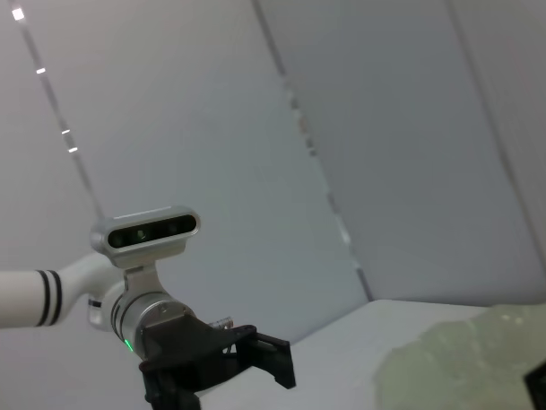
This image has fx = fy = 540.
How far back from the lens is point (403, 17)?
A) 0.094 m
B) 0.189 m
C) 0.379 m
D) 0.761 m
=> D) 0.761 m
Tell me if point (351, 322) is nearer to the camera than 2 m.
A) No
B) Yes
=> B) Yes
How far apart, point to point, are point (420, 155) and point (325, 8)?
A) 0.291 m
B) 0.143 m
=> A) 0.291 m
